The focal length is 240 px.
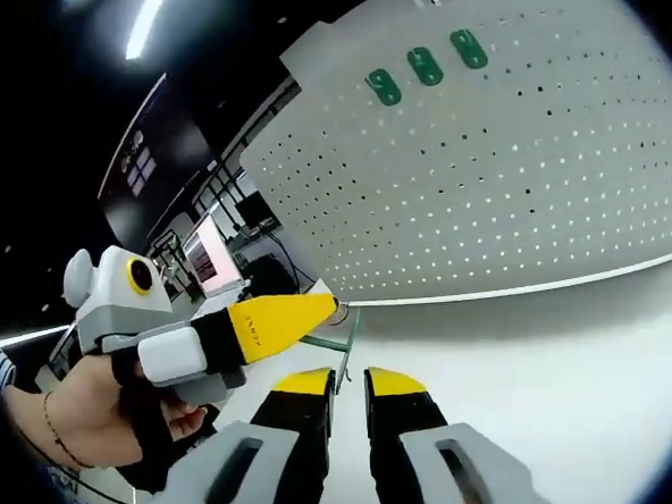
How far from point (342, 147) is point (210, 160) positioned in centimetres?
37.6

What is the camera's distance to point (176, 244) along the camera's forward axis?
132.00 inches

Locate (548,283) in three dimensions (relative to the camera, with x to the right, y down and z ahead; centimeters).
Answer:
(29.3, 4.2, 23.2)

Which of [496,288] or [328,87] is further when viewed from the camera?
[496,288]

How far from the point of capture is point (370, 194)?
312 millimetres

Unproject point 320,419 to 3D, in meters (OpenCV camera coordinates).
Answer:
(-0.006, 0.054, 0.064)

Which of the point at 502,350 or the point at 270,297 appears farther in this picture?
the point at 502,350

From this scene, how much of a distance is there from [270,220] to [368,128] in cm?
277.1

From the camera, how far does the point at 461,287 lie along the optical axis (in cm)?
32.4

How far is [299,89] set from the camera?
3082 mm

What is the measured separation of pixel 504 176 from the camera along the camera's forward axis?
0.202 m

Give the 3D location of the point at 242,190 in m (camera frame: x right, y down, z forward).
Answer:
(-2.026, -1.336, 4.789)

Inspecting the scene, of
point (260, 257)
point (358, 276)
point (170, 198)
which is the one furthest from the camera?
point (260, 257)

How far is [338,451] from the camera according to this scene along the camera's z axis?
0.754 feet

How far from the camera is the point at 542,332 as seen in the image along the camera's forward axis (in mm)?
201

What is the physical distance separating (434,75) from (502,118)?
80 millimetres

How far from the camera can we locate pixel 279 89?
3.131 m

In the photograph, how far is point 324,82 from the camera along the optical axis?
0.236 meters

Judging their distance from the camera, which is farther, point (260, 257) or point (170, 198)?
point (260, 257)

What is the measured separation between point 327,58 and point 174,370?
3.141 meters

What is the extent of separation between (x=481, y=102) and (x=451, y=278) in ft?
0.805

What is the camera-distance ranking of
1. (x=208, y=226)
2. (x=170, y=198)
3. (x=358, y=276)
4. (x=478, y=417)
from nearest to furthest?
1. (x=478, y=417)
2. (x=358, y=276)
3. (x=170, y=198)
4. (x=208, y=226)

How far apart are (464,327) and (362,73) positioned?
350mm
